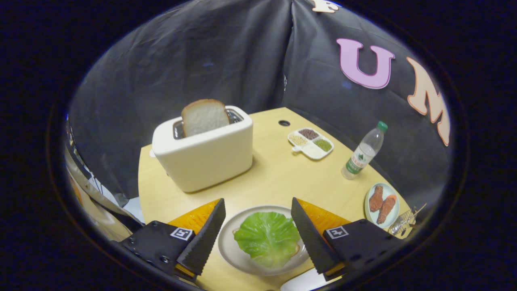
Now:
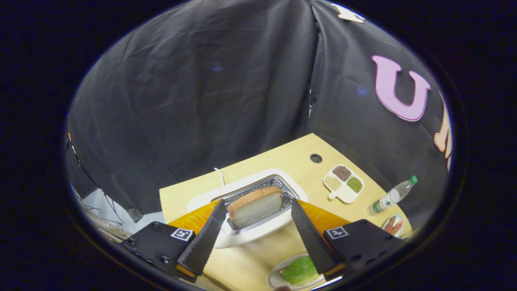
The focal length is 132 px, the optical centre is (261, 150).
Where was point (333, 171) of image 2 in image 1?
[299, 131]
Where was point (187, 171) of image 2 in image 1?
hidden
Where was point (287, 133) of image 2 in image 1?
[263, 107]
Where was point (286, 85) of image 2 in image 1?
[260, 67]
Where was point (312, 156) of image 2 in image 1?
[280, 121]
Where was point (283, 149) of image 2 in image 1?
[254, 117]
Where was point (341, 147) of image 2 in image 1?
[312, 120]
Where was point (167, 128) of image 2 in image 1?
[158, 103]
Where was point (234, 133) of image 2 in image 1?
hidden
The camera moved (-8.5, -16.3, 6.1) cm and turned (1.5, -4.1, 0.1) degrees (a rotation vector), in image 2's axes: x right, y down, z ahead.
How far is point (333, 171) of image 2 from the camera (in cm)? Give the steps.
In image 1: (299, 131)
Lens distortion: too large to triangulate
Depth ≈ 45.2 cm
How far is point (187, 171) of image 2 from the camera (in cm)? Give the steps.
In image 1: hidden, so can't triangulate
Depth ≈ 69.6 cm
